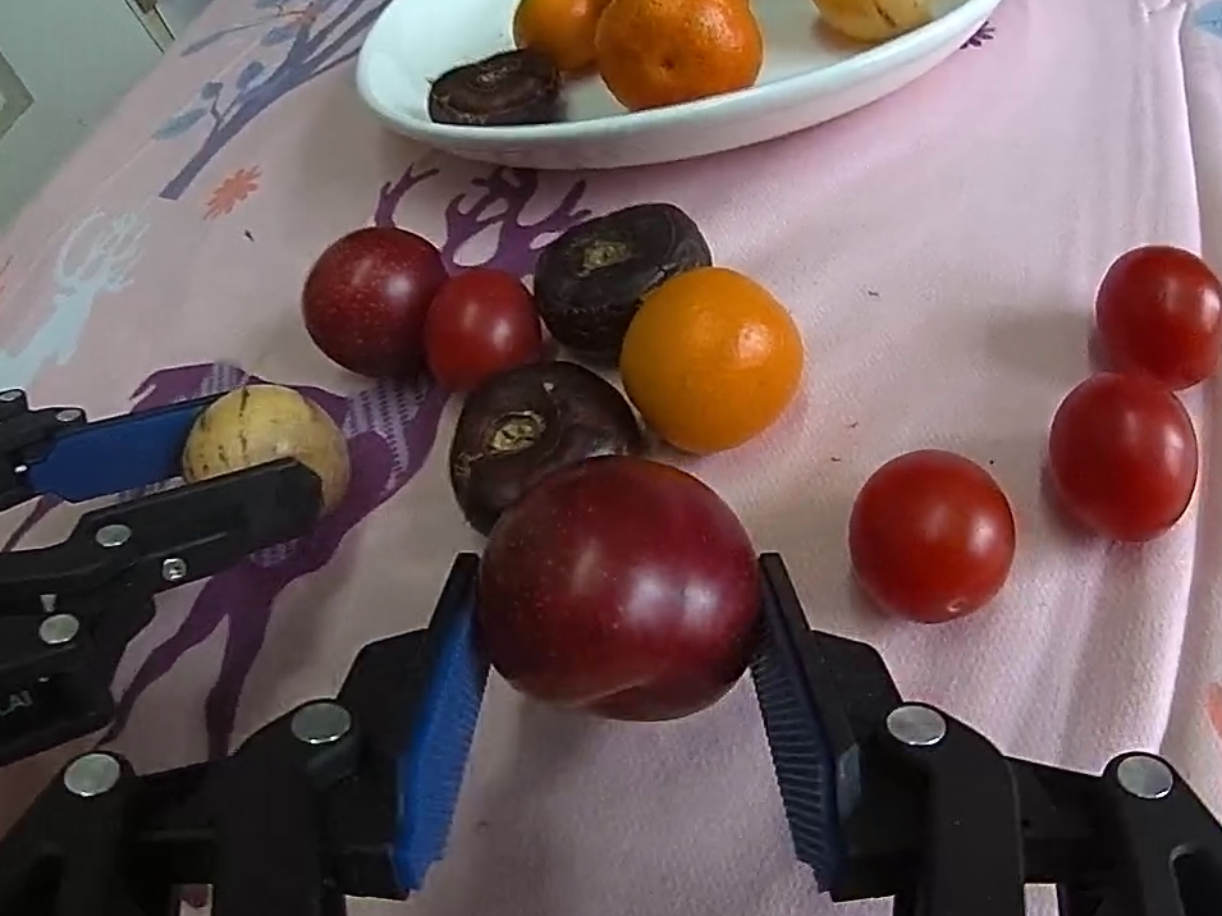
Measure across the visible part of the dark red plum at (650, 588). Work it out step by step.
Real size ≈ 3.9 cm
Edges: (481, 569), (762, 602)
Apparent size = √((762 − 481)² + (602 − 569)²) = 283 px
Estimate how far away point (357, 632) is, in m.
0.166
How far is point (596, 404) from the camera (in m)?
0.162
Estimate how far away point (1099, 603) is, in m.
0.121
